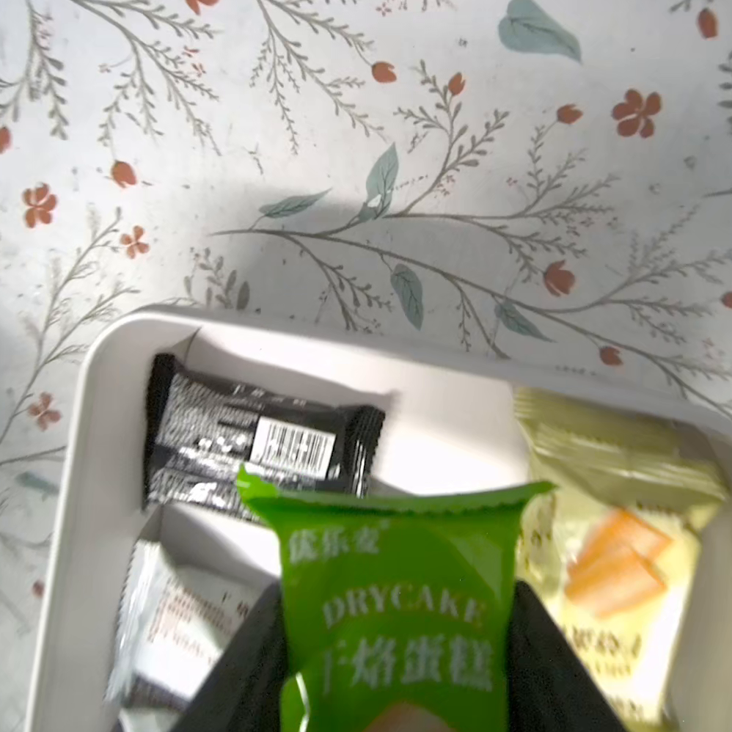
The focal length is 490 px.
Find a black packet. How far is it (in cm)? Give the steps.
Pixel: (221, 424)
Endpoints: (147, 426), (368, 480)
Size in the image = √((368 − 147)² + (480 − 426)²) = 228 px
Physical size ≈ 7.9 cm
Distance from the camera = focal length × physical size ÷ size in the image = 490 × 7.9 ÷ 228 = 17.0 cm
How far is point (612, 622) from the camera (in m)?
0.14
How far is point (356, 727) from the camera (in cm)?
6.8
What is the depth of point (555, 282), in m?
0.18
